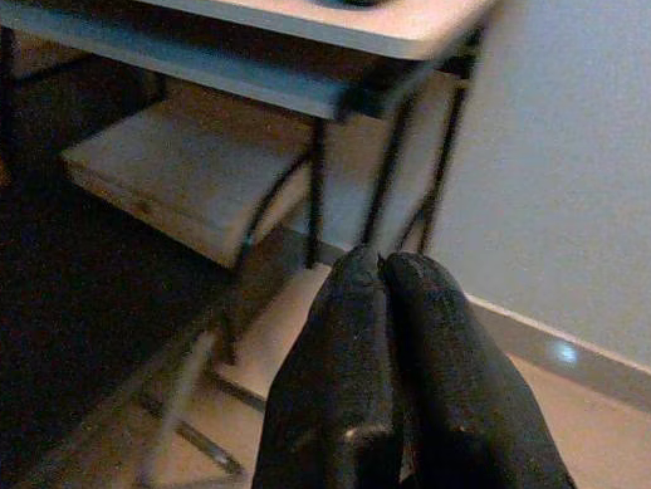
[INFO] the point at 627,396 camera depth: 88.5 centimeters
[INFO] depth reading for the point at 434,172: 76.5 centimeters
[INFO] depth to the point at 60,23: 45.4 centimeters
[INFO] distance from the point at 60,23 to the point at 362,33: 31.7 centimeters
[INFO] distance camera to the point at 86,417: 41.7 centimeters
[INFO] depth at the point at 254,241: 75.1 centimeters
